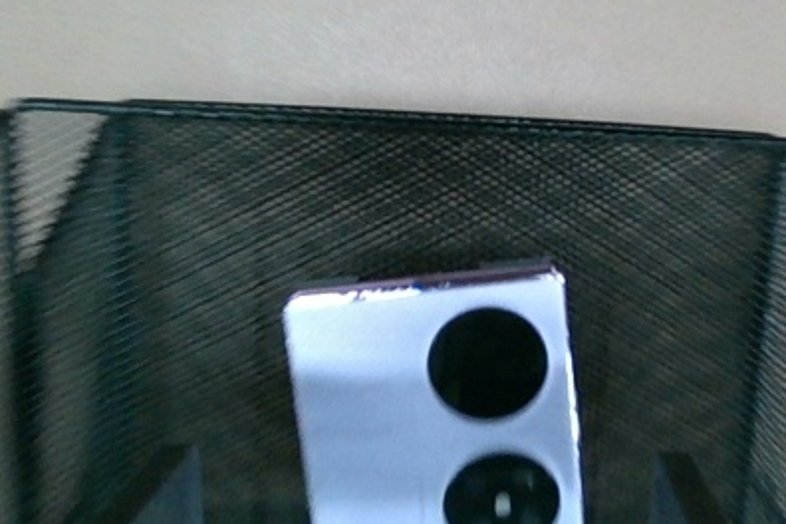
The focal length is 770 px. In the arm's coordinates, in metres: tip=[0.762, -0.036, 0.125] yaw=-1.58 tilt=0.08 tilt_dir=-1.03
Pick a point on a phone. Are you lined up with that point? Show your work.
Phone: pixel (433, 429)
Going straight down, the gripper lands at: (430, 401)
Error right in the image ≈ 0.000 m
Error up in the image ≈ -0.007 m
Image right, in the arm's axes = (cos(yaw), sin(yaw)) = (cos(-1.58), sin(-1.58)) = (-0.009, -1.000)
Image up, in the arm's axes = (-sin(yaw), cos(yaw)) = (1.000, -0.009)
Move = error right · image right + error up · image up = 0.000 · (-0.009, -1.000) + (-0.007) · (1.000, -0.009) = (-0.007, 0.000) m
New position = tip + move = (0.762, -0.036) + (-0.007, 0.000) = (0.755, -0.036) m
Length of the move = √((-0.007)² + 0.000²) = 0.007 m
Lined up (within 0.02 m)? 0.007 < 0.02, so yes
